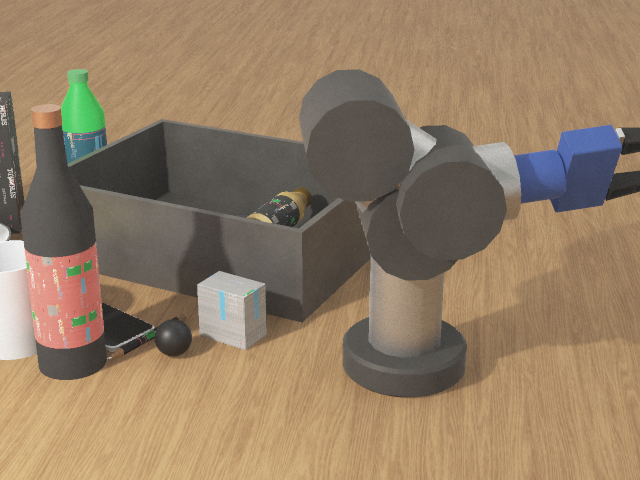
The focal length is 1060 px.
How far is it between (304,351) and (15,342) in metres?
0.33

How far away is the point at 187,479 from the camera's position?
1.01 m

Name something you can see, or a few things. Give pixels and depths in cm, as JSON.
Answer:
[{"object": "box", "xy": [232, 310], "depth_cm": 122.5}, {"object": "pencil", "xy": [141, 340], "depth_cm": 124.3}]

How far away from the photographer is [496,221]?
1.05 metres

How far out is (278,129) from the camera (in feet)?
6.56

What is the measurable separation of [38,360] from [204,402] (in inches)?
8.02

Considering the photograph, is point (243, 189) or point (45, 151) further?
point (243, 189)

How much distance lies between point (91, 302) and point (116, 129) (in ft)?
2.93

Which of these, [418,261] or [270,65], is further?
[270,65]

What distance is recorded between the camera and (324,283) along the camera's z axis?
134.0 centimetres

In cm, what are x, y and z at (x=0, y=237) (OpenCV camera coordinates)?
(-45.1, -0.4, 149.7)

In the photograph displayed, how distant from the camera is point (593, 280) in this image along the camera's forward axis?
141.0 centimetres

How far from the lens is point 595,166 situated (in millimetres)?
1084

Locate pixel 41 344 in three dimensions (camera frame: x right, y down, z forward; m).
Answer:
(-0.307, 0.115, 1.168)

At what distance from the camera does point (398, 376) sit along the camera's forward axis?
3.711ft

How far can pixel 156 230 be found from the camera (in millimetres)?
1350

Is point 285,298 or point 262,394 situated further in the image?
point 285,298

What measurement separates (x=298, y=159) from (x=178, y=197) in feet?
0.74
